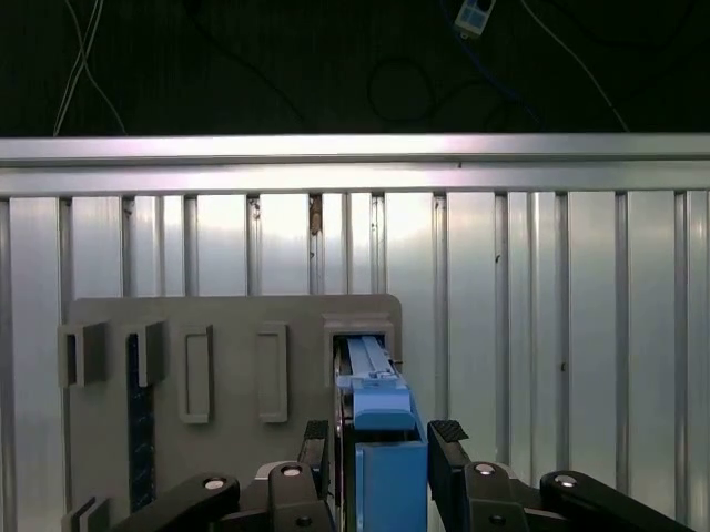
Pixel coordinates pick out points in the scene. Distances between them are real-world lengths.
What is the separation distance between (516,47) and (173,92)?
0.885 meters

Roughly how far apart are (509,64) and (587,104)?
229 mm

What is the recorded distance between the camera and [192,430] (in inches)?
10.75

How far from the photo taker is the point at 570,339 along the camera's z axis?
0.286 meters

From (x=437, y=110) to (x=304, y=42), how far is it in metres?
0.380

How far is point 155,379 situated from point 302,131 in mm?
964

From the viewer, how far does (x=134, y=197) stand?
282 millimetres

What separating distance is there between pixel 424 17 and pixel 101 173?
107.6cm

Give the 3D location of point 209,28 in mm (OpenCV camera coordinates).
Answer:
(-364, -618, 1110)

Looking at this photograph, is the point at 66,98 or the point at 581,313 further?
the point at 66,98

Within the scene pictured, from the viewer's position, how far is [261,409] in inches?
10.52

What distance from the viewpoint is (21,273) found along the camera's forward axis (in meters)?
0.279

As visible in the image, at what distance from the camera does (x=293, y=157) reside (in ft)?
0.925

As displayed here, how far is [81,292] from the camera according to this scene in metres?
0.280

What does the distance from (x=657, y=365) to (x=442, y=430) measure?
8.90 inches

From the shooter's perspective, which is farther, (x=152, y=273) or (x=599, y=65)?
(x=599, y=65)

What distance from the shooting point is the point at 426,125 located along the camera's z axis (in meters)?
1.124

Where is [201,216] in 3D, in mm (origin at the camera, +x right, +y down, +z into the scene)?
(-96, -35, 281)

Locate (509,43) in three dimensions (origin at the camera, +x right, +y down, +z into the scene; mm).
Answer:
(405, -585, 1122)

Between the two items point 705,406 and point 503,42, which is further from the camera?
point 503,42

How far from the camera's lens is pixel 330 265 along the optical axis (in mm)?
283
